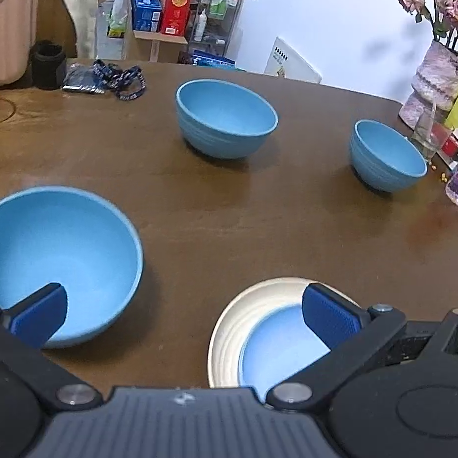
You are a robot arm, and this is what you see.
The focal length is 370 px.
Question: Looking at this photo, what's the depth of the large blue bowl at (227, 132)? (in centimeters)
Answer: Approx. 46.8 cm.

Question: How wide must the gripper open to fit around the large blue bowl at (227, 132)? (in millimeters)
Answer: Approx. 132 mm.

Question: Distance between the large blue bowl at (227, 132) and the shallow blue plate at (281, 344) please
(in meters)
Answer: Approx. 0.268 m.

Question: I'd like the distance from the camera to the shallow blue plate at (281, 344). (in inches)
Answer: Approx. 12.9 in.

